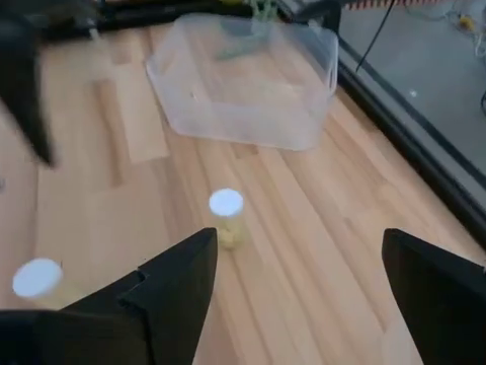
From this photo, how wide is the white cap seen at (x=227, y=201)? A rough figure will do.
It measures about 3 centimeters.
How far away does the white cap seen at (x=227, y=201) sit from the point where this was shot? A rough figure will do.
Approximately 26 centimeters.
